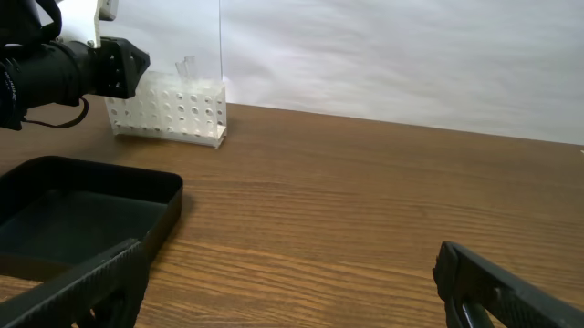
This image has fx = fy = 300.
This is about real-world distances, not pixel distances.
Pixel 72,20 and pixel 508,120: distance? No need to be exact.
30 inches
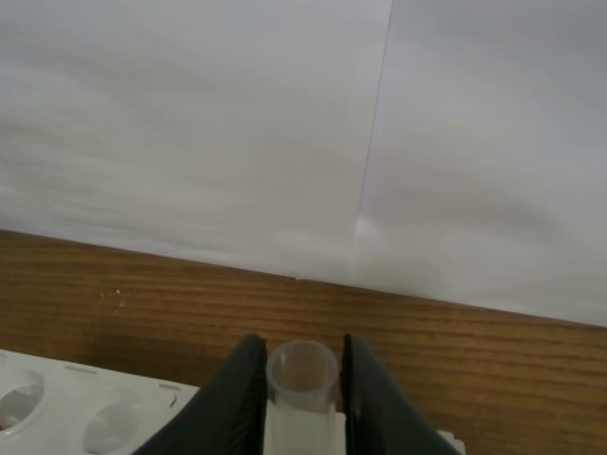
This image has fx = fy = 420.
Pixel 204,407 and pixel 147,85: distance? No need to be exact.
7 inches
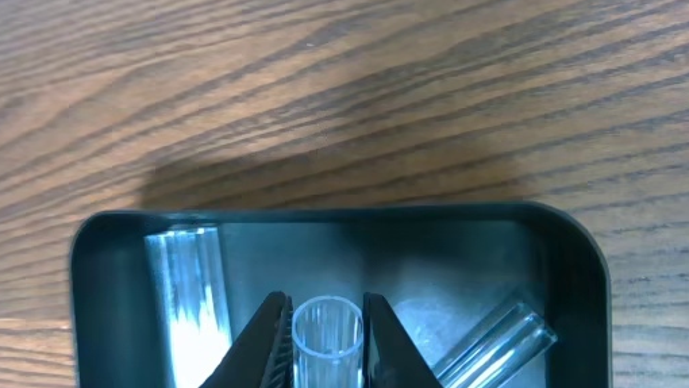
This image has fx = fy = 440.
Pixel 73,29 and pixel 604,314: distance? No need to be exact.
11 inches
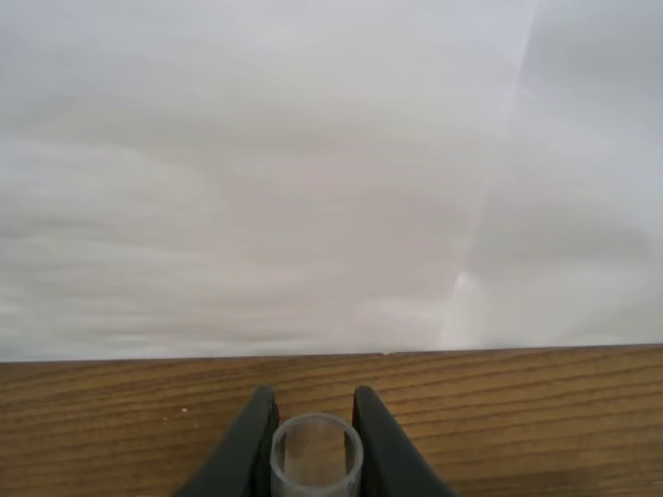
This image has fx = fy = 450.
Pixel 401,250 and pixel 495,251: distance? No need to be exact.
2 inches
